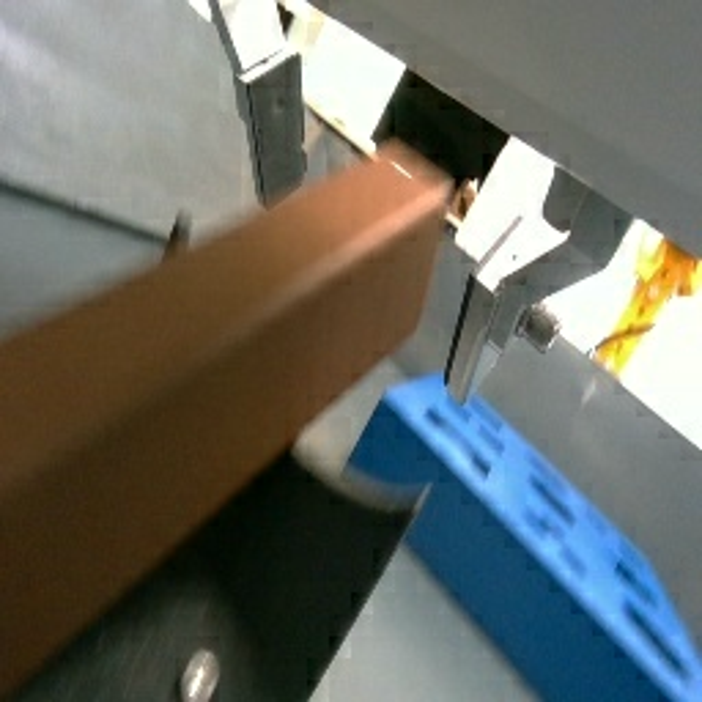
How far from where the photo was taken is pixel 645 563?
0.380 m

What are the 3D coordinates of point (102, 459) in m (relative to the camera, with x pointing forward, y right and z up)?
(0.080, -0.045, -0.015)

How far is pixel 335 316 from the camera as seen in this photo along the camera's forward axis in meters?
0.118

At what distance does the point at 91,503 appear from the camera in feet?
0.271

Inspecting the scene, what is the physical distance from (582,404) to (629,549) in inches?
5.41

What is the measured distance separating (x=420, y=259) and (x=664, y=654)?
10.28 inches

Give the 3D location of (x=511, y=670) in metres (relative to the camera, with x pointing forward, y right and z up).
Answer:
(0.234, 0.093, -0.133)

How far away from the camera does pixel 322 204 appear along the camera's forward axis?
0.125 metres

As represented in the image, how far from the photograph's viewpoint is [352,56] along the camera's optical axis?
2.208 meters

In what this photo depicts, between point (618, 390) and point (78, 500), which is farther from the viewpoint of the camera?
point (618, 390)

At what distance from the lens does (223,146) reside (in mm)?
441

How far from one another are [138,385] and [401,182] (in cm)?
9.3

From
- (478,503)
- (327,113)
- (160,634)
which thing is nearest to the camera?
(160,634)

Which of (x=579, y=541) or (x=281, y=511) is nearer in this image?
(x=281, y=511)

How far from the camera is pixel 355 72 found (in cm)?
219.3

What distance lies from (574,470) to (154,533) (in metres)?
0.484

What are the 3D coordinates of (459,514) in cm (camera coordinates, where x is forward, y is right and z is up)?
(24.7, 6.7, -7.1)

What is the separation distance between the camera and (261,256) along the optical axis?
10.7 centimetres

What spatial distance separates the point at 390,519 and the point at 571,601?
16.4 cm

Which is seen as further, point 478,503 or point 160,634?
point 478,503

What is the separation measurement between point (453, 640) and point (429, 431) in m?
0.086

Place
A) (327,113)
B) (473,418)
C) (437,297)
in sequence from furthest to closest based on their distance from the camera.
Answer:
(327,113), (437,297), (473,418)

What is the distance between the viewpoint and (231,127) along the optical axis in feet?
1.504
